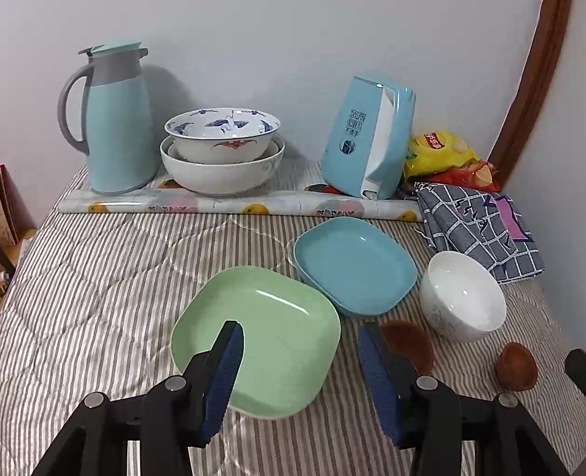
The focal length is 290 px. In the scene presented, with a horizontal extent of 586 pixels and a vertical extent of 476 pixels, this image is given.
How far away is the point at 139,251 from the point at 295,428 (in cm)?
27.4

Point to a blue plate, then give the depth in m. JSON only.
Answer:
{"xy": [354, 265], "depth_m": 0.359}

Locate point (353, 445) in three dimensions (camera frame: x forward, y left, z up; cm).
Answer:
(20.2, -5.3, -18.4)

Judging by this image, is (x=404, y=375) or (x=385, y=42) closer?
(x=404, y=375)

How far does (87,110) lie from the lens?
0.308 m

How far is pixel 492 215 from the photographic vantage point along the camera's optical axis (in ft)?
1.401

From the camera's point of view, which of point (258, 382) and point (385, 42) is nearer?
point (258, 382)

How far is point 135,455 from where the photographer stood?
0.534 feet

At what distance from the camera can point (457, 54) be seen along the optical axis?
436mm

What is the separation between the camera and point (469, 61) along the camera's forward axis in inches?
17.51

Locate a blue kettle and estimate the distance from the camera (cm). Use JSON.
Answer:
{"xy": [366, 136], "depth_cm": 40.6}

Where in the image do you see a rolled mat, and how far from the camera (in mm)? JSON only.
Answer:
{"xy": [240, 206], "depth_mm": 394}

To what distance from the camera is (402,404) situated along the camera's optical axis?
0.065 metres

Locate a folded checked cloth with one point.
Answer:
[478, 230]

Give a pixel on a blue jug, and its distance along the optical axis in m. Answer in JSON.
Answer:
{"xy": [119, 118], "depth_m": 0.333}

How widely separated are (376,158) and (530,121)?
502mm

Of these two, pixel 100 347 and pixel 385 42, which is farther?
pixel 385 42

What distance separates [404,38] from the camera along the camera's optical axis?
16.48 inches

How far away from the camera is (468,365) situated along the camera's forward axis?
0.272 m

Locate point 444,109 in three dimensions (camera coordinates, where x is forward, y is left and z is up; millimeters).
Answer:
(525, -332, 291)

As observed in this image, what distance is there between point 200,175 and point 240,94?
0.212 meters

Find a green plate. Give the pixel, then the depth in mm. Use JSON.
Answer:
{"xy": [258, 337], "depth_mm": 265}

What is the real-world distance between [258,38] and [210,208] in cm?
30.5
